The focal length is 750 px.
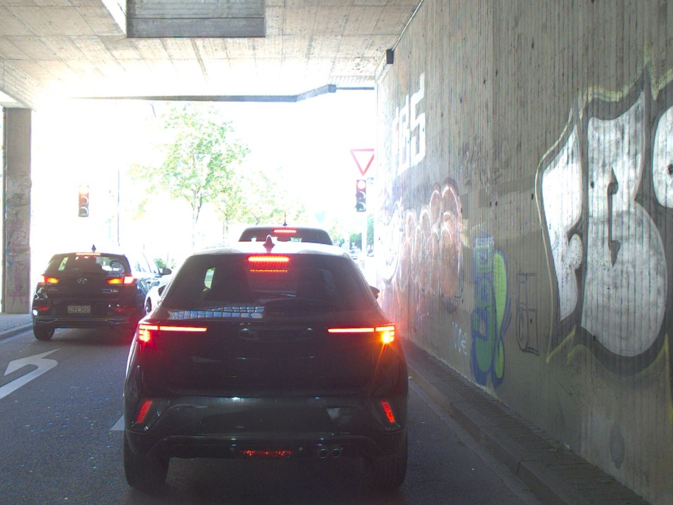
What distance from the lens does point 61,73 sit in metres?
14.7

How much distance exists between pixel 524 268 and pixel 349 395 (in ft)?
9.79

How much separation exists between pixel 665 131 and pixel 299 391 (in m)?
2.52

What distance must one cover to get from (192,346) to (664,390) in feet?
8.96

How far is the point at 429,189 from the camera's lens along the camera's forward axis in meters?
10.7

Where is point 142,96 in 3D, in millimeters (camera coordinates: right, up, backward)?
(-4462, 3427, -17065)

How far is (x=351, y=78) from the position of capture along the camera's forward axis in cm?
1595

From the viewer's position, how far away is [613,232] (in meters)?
5.04

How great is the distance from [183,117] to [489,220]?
48.4 meters

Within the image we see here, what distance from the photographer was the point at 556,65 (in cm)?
592

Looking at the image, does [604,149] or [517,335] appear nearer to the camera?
[604,149]

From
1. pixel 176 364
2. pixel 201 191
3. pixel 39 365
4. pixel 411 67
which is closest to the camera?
pixel 176 364

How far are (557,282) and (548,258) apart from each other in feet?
0.86

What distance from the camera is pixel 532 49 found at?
21.4 feet

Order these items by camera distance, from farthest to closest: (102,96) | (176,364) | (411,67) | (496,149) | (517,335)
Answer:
(102,96) > (411,67) > (496,149) > (517,335) > (176,364)

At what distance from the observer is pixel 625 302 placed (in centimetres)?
483

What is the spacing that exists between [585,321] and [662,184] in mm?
1349

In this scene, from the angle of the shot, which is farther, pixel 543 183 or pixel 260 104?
pixel 260 104

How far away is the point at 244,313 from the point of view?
14.4 feet

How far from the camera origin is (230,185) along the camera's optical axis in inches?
2415

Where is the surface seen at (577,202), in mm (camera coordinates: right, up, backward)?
(1759, 348, -5575)

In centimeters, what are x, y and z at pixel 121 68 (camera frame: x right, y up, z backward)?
(-418, 341, -1442)

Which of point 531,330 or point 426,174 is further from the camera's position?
point 426,174
